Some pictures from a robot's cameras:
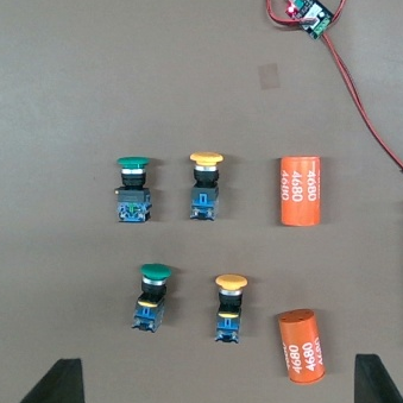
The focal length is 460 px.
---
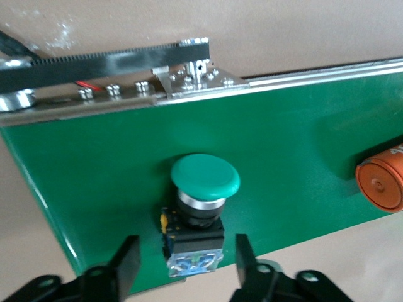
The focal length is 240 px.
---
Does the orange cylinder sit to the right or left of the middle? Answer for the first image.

right

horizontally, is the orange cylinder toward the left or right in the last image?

right

